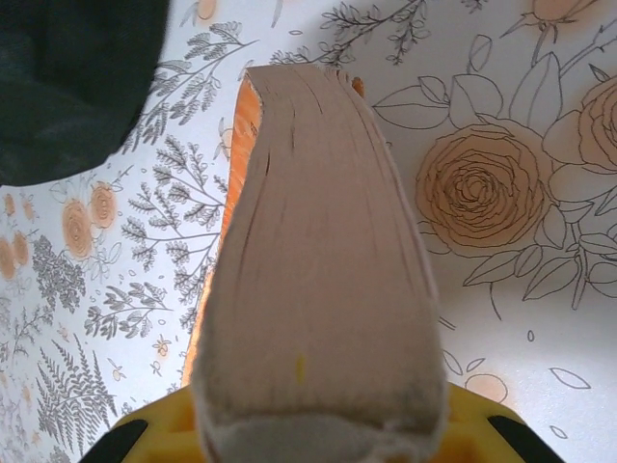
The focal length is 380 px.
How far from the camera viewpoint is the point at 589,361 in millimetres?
104

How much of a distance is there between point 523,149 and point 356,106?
53mm

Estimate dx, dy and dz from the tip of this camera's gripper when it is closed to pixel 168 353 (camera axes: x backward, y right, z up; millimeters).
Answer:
(-125, -85, -36)

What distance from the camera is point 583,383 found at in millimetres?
106

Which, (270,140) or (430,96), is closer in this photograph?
(270,140)

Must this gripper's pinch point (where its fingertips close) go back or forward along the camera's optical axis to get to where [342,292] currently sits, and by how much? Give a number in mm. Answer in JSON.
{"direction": "back", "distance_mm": 34}

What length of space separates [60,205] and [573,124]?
30.4 centimetres

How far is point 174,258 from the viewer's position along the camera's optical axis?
20.3 cm

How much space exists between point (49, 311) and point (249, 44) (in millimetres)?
277

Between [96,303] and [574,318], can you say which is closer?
[574,318]

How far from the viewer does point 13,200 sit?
315 millimetres

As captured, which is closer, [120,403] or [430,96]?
[430,96]

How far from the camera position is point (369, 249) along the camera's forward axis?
6.4cm

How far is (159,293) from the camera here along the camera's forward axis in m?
0.21

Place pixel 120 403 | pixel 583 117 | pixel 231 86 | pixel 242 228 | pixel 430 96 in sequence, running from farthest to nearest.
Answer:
pixel 120 403 → pixel 231 86 → pixel 430 96 → pixel 583 117 → pixel 242 228

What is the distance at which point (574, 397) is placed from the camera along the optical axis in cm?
10.8

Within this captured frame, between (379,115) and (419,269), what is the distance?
0.269 ft

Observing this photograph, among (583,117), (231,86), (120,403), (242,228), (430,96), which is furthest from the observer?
(120,403)

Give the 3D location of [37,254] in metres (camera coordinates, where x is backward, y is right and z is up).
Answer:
(-0.303, -0.223, -0.019)

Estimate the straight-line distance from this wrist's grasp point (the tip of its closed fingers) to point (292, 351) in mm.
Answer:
43

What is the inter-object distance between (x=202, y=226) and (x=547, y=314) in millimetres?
148

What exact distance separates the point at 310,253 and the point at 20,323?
1.298ft

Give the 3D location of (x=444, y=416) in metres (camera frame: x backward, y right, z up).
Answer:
(-0.062, 0.022, -0.031)

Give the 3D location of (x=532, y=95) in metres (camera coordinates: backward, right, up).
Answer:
(-0.104, 0.062, 0.038)

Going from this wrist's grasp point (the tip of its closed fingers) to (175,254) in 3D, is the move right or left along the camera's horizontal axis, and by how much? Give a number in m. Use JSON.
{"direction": "left", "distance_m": 0.074}

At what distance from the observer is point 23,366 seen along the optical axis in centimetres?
35.3

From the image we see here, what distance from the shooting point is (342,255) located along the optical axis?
6.3cm
